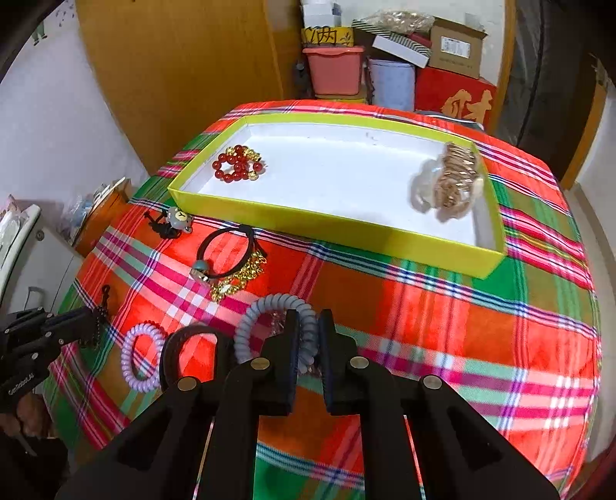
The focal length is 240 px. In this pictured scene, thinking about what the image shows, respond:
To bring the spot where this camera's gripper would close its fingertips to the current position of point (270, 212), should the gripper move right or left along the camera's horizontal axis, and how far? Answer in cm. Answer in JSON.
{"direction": "left", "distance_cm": 2.6}

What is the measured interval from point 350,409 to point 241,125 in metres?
0.308

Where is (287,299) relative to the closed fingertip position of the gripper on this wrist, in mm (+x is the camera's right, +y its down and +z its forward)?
(-12, -13, 4)

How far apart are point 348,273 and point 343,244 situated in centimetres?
2.2

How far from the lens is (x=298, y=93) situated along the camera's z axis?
70.8 cm

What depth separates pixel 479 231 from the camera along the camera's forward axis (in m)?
0.157

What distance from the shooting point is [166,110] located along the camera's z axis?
2.131 feet

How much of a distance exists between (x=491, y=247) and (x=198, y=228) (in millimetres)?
242

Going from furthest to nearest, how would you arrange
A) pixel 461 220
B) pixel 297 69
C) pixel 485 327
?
1. pixel 297 69
2. pixel 461 220
3. pixel 485 327

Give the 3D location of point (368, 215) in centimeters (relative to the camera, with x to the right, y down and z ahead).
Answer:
(4.9, -3.3, 18.0)

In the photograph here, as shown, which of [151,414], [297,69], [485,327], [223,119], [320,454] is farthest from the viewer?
[297,69]

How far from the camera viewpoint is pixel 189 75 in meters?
0.525

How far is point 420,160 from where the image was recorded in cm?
21.5

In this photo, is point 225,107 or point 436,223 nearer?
point 436,223

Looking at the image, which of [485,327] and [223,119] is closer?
[485,327]

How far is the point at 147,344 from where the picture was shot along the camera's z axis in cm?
14.3

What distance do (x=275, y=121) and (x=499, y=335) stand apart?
0.312 m

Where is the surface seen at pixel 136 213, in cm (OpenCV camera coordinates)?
(-20.5, -5.4, 23.0)

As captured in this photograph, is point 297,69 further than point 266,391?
Yes

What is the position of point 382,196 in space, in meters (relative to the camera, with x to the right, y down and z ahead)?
(0.065, -0.053, 0.190)

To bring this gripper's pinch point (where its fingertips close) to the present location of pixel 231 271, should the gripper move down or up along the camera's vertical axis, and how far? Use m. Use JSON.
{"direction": "up", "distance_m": 0.027}

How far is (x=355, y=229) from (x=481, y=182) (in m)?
0.101

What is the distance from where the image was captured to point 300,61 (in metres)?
0.648

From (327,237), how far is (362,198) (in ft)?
0.182

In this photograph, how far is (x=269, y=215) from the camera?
0.166m

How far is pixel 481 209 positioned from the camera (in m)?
0.158

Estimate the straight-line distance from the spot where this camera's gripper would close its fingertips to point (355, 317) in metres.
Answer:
0.031
